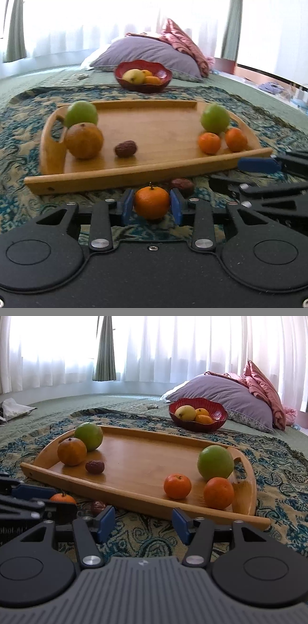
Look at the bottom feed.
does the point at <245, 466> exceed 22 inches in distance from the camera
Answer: Nope.
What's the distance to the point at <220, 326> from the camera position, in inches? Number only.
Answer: 45.3
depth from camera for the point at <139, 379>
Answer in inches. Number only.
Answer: 66.3
